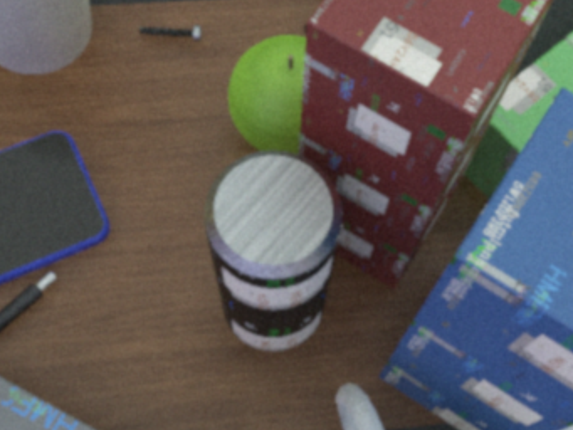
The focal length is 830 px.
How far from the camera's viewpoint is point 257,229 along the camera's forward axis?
1.035ft

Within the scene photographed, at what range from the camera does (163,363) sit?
1.414 feet

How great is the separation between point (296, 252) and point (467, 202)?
0.184m

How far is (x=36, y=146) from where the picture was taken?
46.6 cm

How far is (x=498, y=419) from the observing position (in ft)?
1.185

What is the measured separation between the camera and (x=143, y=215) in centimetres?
46.1

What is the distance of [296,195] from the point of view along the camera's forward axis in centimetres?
32.1

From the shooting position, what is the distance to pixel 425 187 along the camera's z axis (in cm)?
32.6

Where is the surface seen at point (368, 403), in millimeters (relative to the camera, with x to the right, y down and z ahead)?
(35, 81, 353)

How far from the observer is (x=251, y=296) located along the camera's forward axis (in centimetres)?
34.0

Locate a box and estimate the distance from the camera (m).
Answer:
(414, 69), 0.271 m

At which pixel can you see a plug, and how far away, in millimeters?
[17, 306], 433 millimeters

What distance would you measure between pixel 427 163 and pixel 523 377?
86 millimetres

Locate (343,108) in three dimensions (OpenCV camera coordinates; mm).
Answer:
(21, -40, 311)
